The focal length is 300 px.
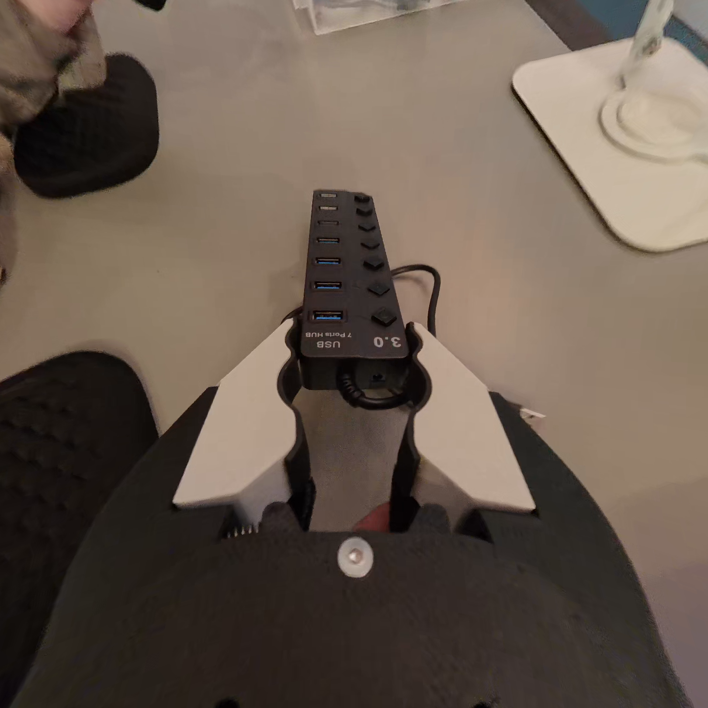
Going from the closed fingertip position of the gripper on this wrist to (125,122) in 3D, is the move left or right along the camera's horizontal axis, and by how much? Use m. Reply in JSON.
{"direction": "left", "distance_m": 0.218}

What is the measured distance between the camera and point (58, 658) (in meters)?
0.042

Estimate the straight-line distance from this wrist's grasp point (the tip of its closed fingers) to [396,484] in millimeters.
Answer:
99

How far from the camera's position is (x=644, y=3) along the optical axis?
0.316 m

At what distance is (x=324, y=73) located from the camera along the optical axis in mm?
312

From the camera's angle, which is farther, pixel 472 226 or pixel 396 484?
pixel 472 226

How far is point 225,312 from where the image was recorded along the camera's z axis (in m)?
0.225

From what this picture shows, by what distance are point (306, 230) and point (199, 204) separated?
0.103 metres

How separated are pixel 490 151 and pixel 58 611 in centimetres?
34.8

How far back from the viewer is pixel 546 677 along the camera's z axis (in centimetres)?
3.8

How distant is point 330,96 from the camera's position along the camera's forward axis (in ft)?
0.983

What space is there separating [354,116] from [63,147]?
0.270 metres

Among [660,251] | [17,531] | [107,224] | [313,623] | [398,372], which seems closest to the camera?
[313,623]

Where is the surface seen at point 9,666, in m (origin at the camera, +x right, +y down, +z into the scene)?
(-0.168, 0.152, 0.144)

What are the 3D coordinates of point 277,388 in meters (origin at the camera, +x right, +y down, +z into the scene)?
(-0.024, 0.011, 0.092)

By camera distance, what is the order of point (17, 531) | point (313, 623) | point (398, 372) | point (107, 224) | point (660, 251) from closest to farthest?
point (313, 623) < point (398, 372) < point (17, 531) < point (660, 251) < point (107, 224)

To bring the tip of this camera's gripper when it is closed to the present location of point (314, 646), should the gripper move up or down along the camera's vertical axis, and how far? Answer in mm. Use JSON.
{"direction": "down", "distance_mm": 55}

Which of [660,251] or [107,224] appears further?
[107,224]

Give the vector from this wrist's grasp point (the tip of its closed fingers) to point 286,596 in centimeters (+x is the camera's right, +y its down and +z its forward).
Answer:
(-1.1, 5.2, -10.7)

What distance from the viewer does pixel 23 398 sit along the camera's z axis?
0.191 metres

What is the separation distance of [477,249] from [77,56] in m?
0.365

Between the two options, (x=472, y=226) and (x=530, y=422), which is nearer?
(x=530, y=422)

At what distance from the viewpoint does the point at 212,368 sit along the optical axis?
0.211m

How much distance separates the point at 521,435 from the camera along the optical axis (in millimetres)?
77

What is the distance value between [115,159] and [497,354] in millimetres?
363

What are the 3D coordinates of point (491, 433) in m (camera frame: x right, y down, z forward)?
(0.036, 0.021, 0.077)
